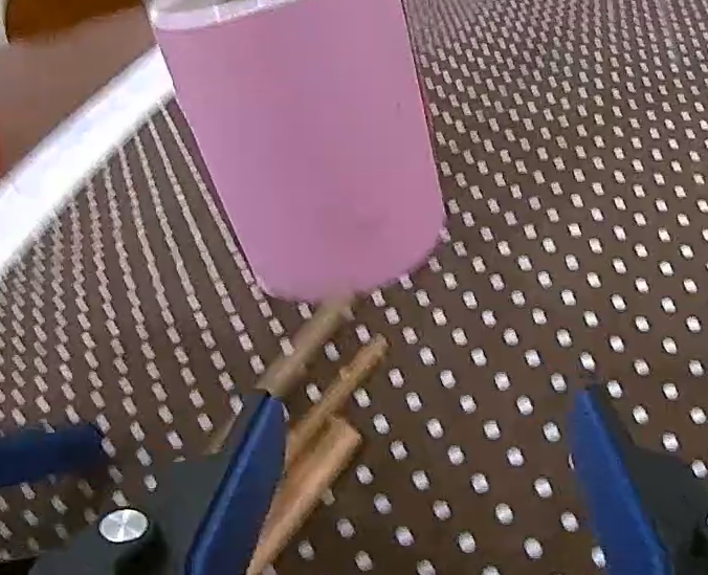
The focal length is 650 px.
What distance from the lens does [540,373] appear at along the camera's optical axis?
191mm

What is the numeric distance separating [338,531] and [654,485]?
0.350 ft

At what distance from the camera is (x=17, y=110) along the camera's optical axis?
53.7 cm

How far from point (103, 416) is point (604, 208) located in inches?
8.12

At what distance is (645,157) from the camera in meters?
0.255

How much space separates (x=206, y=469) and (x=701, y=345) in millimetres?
156

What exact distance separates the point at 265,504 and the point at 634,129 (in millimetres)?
245

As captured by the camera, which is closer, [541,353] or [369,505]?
[369,505]

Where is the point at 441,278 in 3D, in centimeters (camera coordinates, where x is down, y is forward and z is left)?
(-0.3, 23.4, -3.2)

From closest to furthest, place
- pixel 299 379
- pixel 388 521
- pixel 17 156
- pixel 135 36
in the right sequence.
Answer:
pixel 388 521 → pixel 299 379 → pixel 17 156 → pixel 135 36

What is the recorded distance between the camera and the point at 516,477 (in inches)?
6.64

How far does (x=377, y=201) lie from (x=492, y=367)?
0.219 feet

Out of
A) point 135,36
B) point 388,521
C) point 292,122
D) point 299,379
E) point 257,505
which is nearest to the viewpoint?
point 257,505

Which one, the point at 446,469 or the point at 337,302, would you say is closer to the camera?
the point at 446,469

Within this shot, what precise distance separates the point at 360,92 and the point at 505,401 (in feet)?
0.337

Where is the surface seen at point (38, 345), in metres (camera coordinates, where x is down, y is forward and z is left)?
(0.027, 0.265, 0.141)

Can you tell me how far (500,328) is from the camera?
0.209 m

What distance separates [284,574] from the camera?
0.165 m

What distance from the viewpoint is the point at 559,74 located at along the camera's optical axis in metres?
0.321

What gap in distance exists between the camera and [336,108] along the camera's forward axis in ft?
0.628

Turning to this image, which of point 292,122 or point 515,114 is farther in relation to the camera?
point 515,114

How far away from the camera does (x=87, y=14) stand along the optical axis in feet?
2.966

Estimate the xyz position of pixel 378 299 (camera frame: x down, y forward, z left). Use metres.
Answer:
(0.004, 0.237, -0.009)
